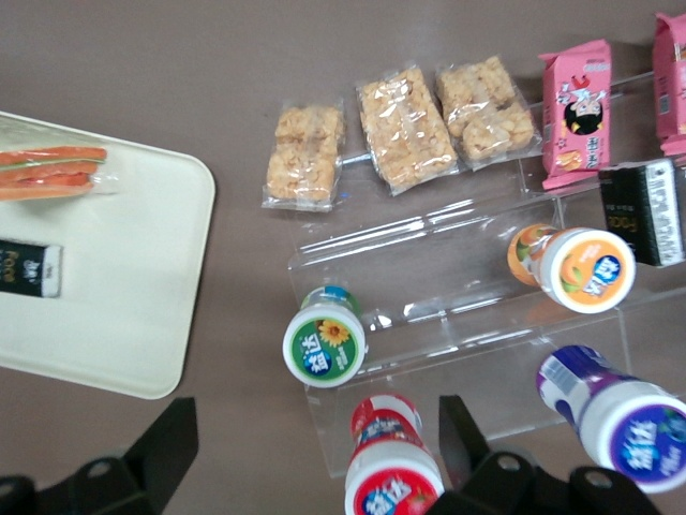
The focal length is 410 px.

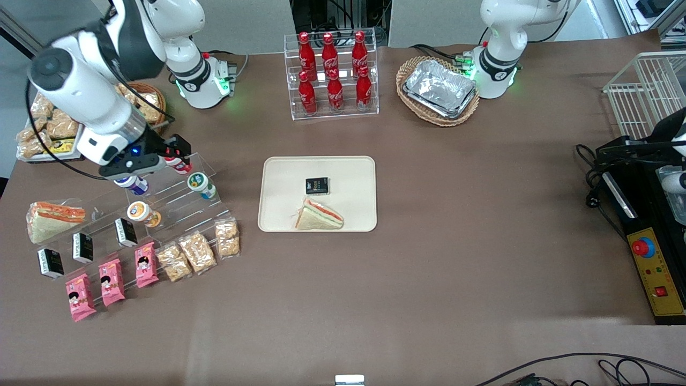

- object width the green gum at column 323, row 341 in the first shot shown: 53 mm
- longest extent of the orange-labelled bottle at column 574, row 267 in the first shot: 91 mm
